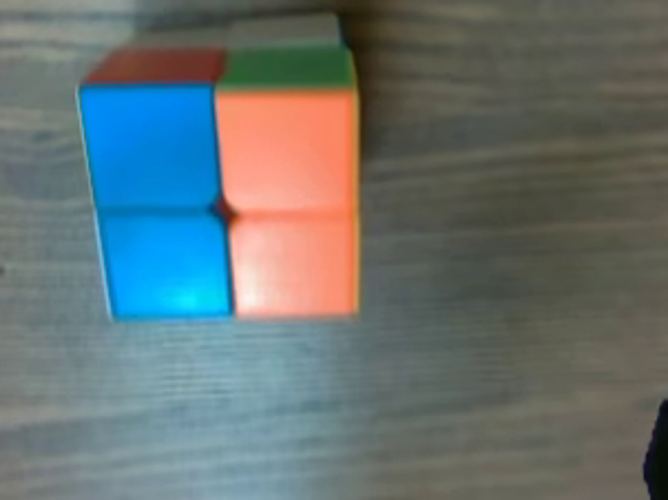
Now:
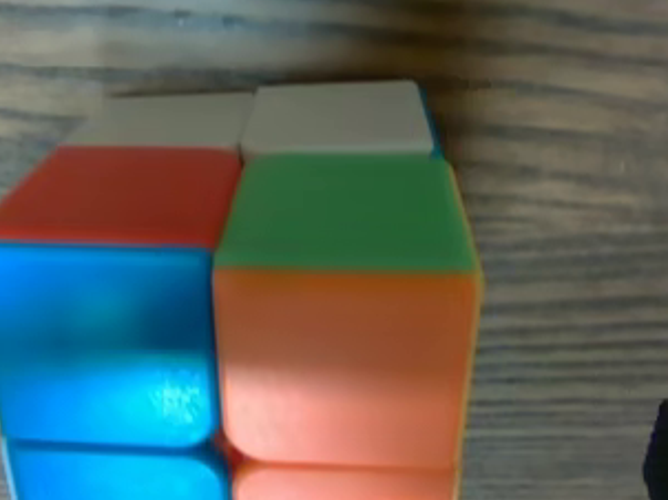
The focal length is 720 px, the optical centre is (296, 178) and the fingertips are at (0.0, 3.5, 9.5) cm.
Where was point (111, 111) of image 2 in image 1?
[138, 39]
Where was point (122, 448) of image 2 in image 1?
[167, 209]
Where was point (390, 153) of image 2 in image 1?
[313, 45]
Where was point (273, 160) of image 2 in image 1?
[244, 51]
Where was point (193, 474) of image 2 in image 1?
[207, 225]
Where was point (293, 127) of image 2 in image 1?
[255, 35]
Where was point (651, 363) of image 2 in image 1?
[509, 209]
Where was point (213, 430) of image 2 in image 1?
[217, 194]
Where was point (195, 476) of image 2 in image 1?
[208, 227]
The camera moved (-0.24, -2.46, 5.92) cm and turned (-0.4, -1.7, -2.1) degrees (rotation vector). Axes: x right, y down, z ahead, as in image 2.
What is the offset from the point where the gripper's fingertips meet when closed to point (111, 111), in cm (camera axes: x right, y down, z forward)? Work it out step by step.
In image 1: (138, 39)
Lens distortion: small
Corrected for the turn = (138, 39) rotated by (0.4, 1.7, 2.1) degrees = (165, 29)
Shift in y = 29 − 111 = -82 px
Pixels from centre = 29 − 178 = -149 px
Depth = (focal length × move down − pixels from centre × move ahead) ÷ shift = (720 × (-2.46) − (-149) × 5.92) ÷ (-82) = (-1771.2 − (-882.08)) ÷ (-82) = -889.12 ÷ (-82) = 10.8 cm
Right of the camera = (x − centre x) × depth ÷ focal length = (111 − 296) × 10.8 ÷ 720 = -2.8 cm
Down from the camera = (y − centre y) × depth ÷ focal length = (111 − 178) × 10.8 ÷ 720 = -1.0 cm
From the fingertips = (right, down, depth) − fingertips = (-2.8, -1.0, 10.8) − (0.0, 3.5, 9.5) = (-2.8, -4.5, 1.3) cm
Is that point where the fingertips would close? no
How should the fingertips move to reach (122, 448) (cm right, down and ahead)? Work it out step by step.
In image 1: (167, 209)
Lens distortion: small
Corrected for the turn = (167, 209) rotated by (0.4, 1.7, 2.1) degrees = (188, 199)
Shift in y = 199 − 448 = -249 px
Pixels from centre = 199 − 178 = 21 px
Depth = (focal length × move down − pixels from centre × move ahead) ÷ shift = (720 × (-2.46) − 21 × 5.92) ÷ (-249) = (-1771.2 − 124.32) ÷ (-249) = -1895.52 ÷ (-249) = 7.6 cm
Right of the camera = (x − centre x) × depth ÷ focal length = (122 − 296) × 7.6 ÷ 720 = -1.8 cm
Down from the camera = (y − centre y) × depth ÷ focal length = (448 − 178) × 7.6 ÷ 720 = 2.9 cm
From the fingertips = (right, down, depth) − fingertips = (-1.8, 2.9, 7.6) − (0.0, 3.5, 9.5) = (-1.8, -0.6, -1.9) cm
Is that point where the fingertips would close? maybe
